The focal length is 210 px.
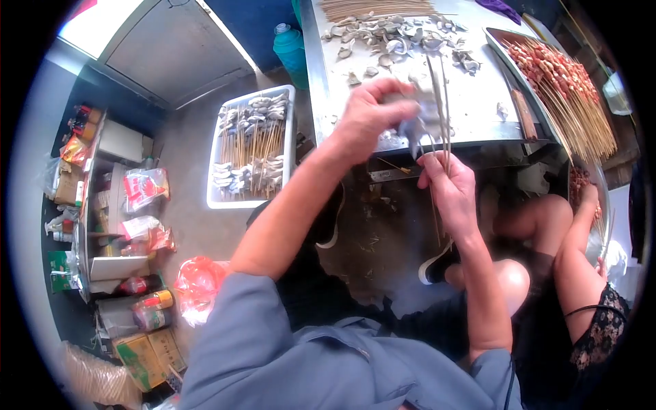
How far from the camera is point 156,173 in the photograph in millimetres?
964

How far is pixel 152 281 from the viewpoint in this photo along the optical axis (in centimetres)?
91.1

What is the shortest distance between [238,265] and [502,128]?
0.504m

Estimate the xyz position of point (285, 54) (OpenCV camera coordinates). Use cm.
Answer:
(-16.7, -62.9, 66.4)

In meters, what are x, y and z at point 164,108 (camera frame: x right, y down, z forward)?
(-1.103, -0.689, 0.978)

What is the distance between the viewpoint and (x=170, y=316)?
3.067ft

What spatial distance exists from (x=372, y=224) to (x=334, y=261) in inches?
7.94

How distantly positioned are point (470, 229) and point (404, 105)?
0.170 meters

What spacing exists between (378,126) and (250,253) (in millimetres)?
225

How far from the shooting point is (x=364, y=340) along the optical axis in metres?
0.291

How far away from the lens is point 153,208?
98.0 centimetres

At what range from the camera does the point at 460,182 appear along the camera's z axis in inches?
8.76

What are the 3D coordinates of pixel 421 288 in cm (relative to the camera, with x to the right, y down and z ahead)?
(35.7, 29.5, 69.2)

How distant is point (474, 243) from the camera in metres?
0.216

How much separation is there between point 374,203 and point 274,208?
1.905 ft

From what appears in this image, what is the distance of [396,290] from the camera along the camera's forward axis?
724mm

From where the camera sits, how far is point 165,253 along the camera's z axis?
95.9 cm
